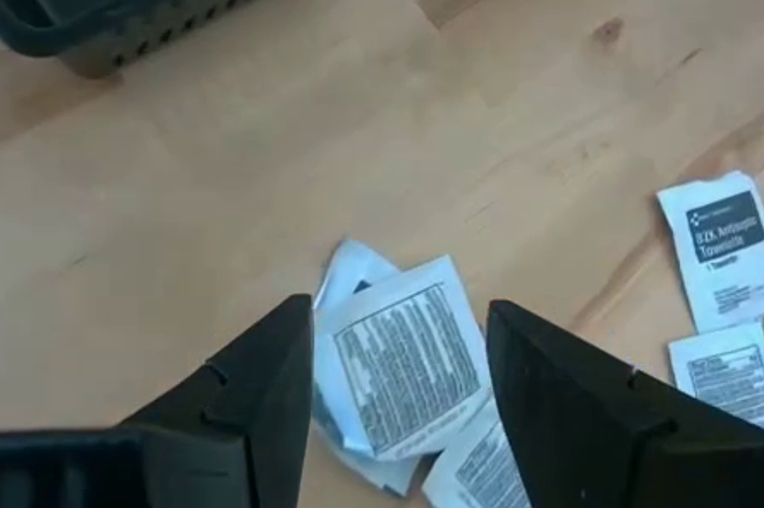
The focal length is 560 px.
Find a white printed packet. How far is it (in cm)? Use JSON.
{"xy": [723, 235], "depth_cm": 20.9}
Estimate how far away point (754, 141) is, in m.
0.23
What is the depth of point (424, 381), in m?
0.16
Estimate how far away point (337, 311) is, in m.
0.16
